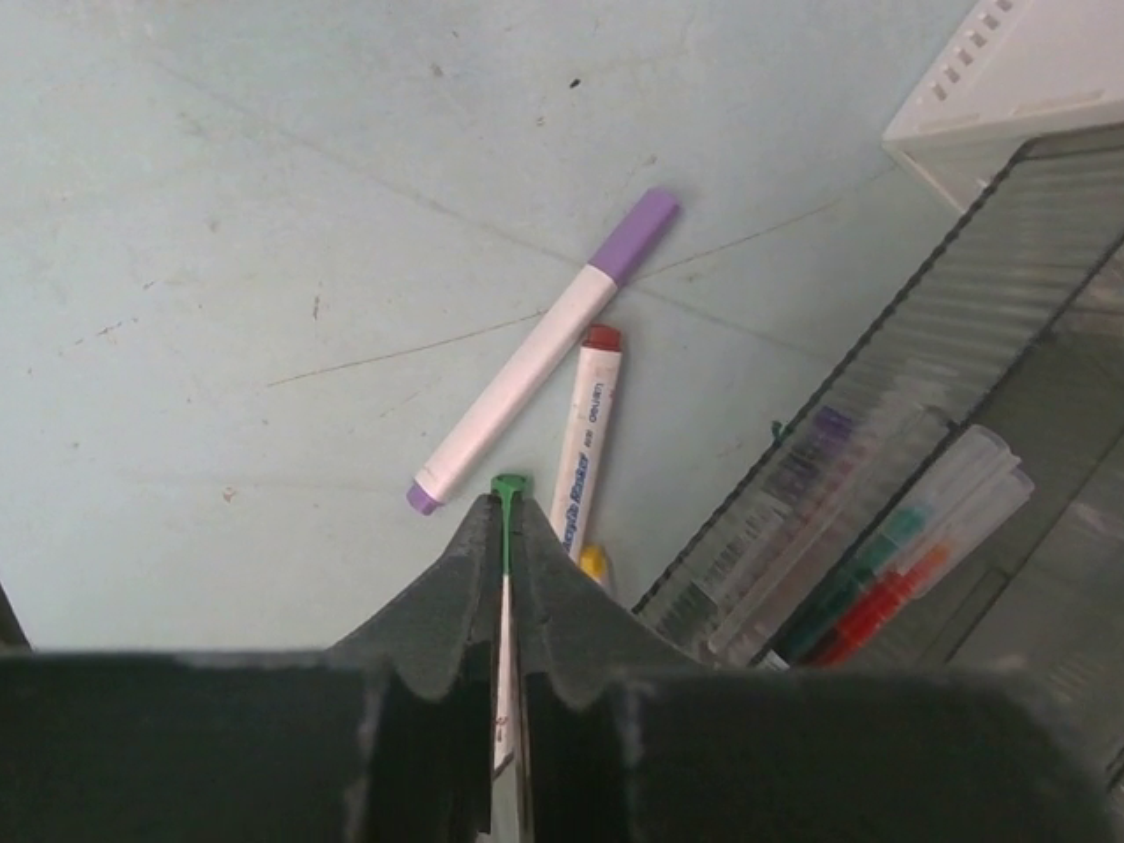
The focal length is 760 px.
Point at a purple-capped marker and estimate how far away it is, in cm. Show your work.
Position in the image: (554, 335)
Opposite edges: (414, 505), (671, 195)
Size in pixels = sqrt((671 - 414)^2 + (505 - 195)^2) = 403 px
True size ≈ 12.3 cm
Distance = focal length * true size / size in pixels = 760 * 12.3 / 403 = 23.2 cm
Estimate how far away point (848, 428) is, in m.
0.183
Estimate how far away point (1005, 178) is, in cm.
19.3
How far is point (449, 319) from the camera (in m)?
0.232
